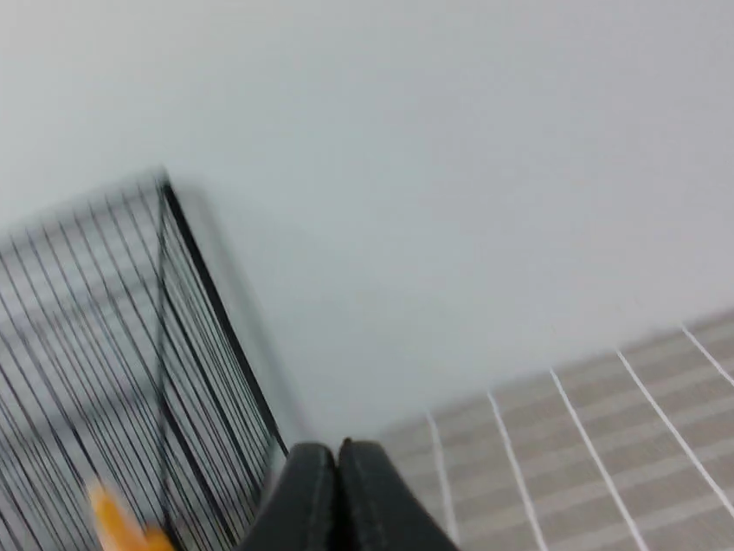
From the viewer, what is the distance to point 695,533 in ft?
1.406

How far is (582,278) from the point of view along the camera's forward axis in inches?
23.03

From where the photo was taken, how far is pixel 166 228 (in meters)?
0.543

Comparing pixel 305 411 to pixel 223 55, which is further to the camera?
pixel 305 411

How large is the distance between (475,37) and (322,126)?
114 mm

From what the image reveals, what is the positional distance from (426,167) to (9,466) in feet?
1.305

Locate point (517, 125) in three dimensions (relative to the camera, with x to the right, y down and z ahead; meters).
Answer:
(0.100, -0.101, 0.543)

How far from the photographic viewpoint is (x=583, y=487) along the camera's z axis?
19.47 inches

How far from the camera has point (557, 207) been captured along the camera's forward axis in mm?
565

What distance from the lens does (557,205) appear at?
1.853ft

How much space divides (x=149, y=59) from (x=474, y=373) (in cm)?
32.6

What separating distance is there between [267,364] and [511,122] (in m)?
0.247

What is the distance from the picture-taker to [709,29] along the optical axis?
53.1cm

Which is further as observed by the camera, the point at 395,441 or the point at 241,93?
the point at 395,441

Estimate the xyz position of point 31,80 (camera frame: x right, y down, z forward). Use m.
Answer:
(-0.221, -0.129, 0.505)

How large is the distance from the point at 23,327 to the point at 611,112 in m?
0.443

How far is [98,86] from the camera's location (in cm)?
51.0

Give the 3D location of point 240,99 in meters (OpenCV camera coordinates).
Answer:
(-0.085, -0.118, 0.523)

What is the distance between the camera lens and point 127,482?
24.08 inches

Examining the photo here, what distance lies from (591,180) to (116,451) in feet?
1.341
